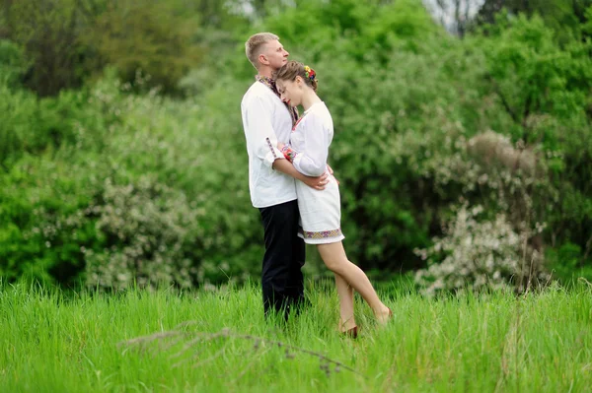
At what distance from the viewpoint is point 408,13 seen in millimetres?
40844

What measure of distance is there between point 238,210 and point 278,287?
74.1ft

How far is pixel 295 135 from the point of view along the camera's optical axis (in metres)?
8.56

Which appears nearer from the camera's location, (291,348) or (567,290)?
(291,348)

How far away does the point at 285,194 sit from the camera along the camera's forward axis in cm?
865

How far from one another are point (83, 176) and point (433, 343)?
22.3 m

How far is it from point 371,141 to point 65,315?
21.7m

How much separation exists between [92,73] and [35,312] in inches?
1427

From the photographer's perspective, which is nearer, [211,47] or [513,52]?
[513,52]

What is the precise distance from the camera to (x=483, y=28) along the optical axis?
32.9m

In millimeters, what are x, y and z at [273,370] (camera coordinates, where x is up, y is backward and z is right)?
(-895, -6930, -114)

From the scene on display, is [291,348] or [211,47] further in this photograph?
[211,47]

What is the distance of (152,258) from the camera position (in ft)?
98.9

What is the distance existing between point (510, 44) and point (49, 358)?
21365 mm

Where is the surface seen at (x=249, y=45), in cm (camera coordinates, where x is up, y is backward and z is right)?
(100, -896, -31)

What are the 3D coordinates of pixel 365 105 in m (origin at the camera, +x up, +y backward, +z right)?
(2.03, -30.20, 1.55)

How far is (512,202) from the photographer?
27719 millimetres

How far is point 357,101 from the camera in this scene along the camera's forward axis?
3077cm

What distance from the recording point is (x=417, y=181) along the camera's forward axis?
32.1m

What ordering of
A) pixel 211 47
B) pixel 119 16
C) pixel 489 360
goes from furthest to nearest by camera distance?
pixel 211 47, pixel 119 16, pixel 489 360

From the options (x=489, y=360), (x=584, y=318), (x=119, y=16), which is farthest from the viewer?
(x=119, y=16)

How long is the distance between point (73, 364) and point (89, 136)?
26.3 m

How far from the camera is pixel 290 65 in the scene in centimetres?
848
